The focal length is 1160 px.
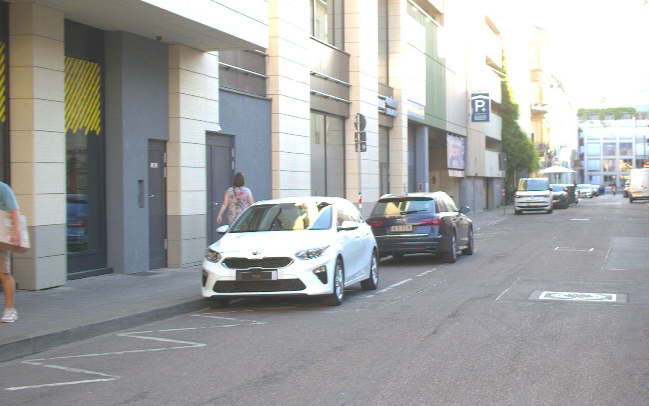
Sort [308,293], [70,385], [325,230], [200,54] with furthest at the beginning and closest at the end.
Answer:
[200,54] → [325,230] → [308,293] → [70,385]

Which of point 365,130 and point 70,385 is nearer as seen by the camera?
point 70,385

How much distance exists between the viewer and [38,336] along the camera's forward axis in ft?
36.2

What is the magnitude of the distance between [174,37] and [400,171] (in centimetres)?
2194

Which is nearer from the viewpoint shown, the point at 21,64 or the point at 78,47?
the point at 21,64

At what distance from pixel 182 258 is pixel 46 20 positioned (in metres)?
5.97

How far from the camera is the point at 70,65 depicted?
16.3 metres

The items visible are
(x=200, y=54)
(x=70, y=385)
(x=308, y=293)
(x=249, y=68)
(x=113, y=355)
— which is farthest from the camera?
(x=249, y=68)

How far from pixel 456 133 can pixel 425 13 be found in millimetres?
12460

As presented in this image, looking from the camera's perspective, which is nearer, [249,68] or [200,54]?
[200,54]

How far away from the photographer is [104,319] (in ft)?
41.3

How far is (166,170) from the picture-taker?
19903mm

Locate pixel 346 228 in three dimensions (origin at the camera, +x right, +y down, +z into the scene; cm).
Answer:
(32, 40, 1551)

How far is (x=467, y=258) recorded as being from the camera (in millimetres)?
24268

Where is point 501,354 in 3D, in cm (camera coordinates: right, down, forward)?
(164, 141, 1060)

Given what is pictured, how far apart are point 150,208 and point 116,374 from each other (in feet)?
31.3

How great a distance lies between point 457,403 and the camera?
326 inches

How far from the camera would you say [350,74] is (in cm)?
3360

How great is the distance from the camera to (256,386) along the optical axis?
29.2 ft

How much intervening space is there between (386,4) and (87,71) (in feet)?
65.4

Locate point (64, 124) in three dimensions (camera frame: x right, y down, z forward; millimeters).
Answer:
(-3583, -1023, 16061)

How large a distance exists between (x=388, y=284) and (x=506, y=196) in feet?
181

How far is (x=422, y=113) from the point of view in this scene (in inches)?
1718
